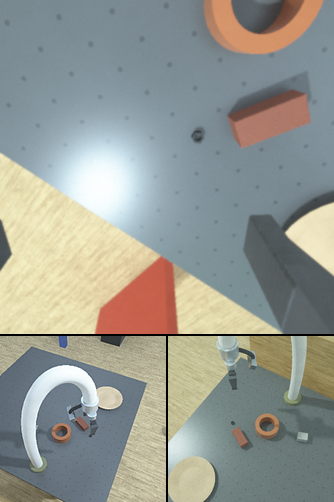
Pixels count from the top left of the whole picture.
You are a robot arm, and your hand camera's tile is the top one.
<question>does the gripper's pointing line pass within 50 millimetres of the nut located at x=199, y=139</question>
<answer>No.</answer>
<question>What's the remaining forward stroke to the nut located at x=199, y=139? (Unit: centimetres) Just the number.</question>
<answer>26.3</answer>
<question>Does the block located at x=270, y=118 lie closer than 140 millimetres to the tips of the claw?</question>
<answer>No.</answer>
